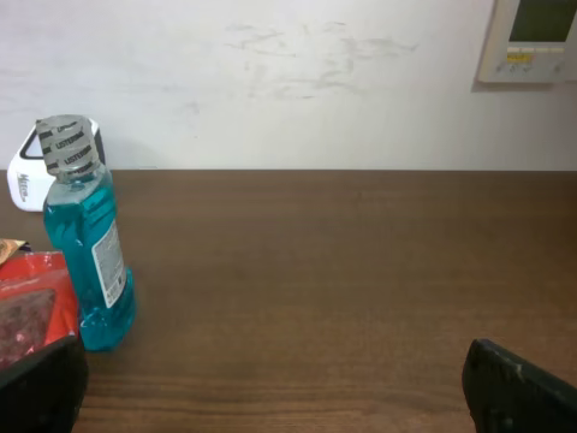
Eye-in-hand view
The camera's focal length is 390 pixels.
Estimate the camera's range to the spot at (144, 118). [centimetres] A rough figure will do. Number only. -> 58
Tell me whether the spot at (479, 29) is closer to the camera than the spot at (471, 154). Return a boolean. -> True
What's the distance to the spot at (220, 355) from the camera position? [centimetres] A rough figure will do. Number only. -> 30
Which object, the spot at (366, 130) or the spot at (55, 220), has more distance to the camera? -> spot at (366, 130)
